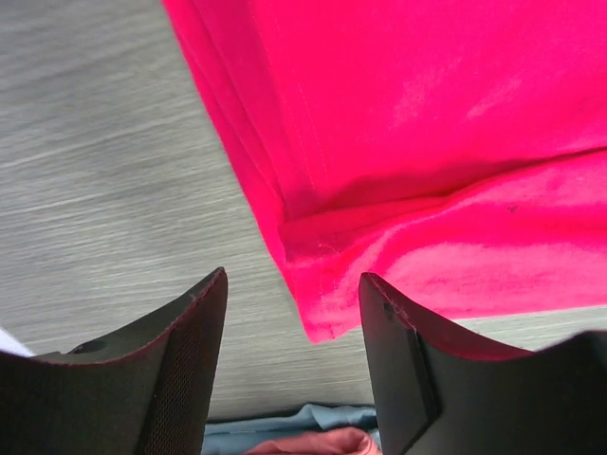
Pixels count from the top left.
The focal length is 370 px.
With respect to the fingers, the pinkish-red cloth at [413, 142] is located on the right.
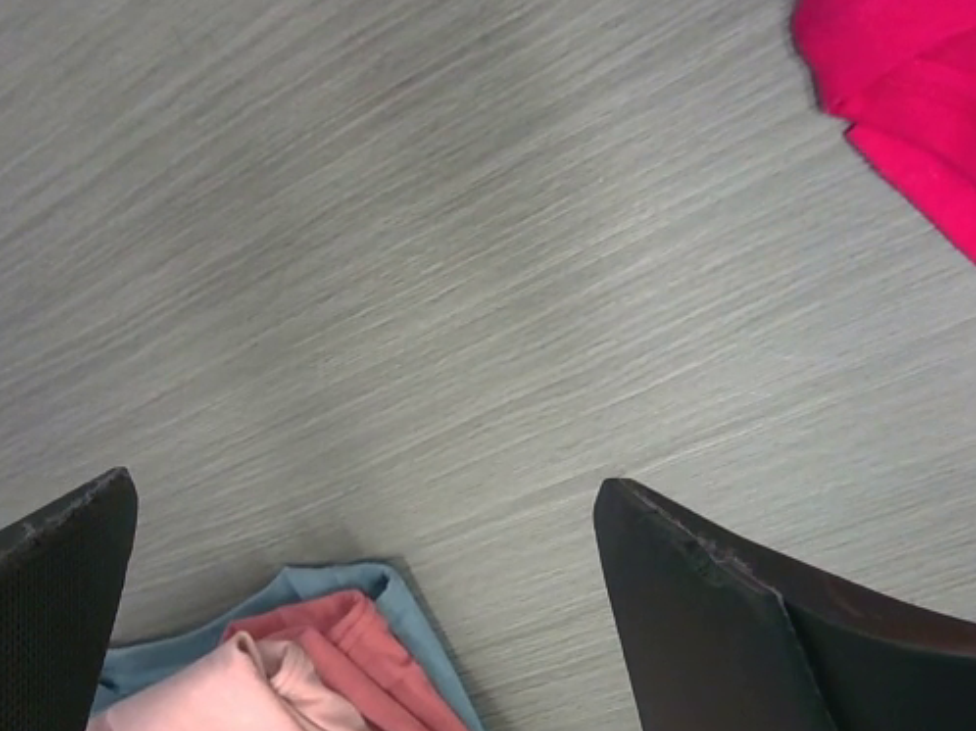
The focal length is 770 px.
With respect to the fingers, the cloth at [904, 24] is located on the right.
